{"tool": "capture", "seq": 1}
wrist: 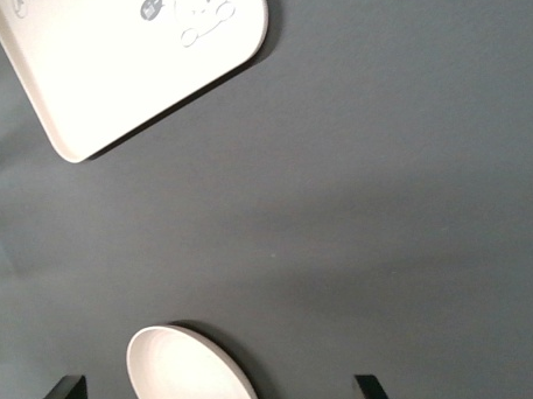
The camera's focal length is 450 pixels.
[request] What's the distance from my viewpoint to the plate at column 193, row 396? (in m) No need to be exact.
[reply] 0.54
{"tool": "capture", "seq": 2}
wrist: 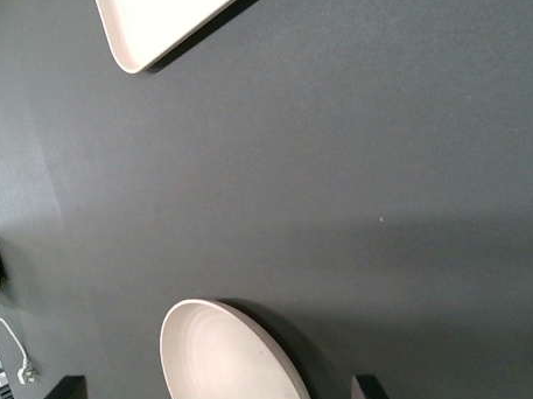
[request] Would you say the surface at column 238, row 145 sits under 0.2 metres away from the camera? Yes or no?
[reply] No.
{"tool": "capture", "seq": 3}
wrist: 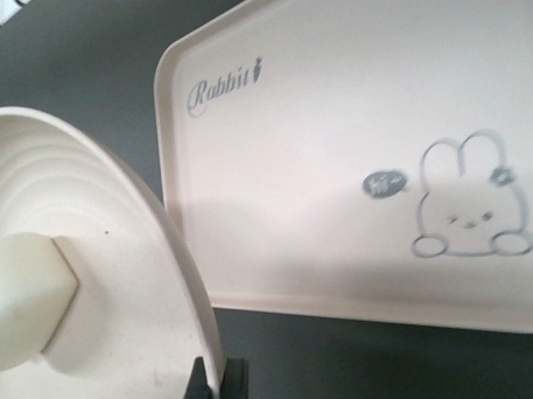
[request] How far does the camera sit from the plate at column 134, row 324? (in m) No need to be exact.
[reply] 0.18
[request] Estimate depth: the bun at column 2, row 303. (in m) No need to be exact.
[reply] 0.17
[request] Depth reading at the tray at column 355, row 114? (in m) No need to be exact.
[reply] 0.29
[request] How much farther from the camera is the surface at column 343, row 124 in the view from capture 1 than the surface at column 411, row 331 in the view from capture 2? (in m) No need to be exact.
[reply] 0.06
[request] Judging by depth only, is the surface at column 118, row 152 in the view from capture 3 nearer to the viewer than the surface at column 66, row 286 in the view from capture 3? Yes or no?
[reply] No.
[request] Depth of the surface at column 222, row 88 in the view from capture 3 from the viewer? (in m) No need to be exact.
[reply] 0.36
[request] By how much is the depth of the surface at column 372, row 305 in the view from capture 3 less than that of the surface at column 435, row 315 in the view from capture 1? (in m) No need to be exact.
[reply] 0.07
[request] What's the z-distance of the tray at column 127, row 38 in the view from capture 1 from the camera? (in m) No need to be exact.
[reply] 0.41
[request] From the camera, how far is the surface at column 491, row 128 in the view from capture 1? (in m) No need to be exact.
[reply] 0.29
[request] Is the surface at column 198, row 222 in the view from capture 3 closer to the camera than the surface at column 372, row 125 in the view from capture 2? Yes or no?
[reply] No.
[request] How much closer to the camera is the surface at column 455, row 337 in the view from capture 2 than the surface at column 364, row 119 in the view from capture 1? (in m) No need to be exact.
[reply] 0.07
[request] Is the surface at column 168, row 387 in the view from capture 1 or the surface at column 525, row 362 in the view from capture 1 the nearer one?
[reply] surface at column 525, row 362 in the view from capture 1
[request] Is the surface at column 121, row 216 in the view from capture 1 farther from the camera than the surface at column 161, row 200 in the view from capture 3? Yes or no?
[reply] Yes.
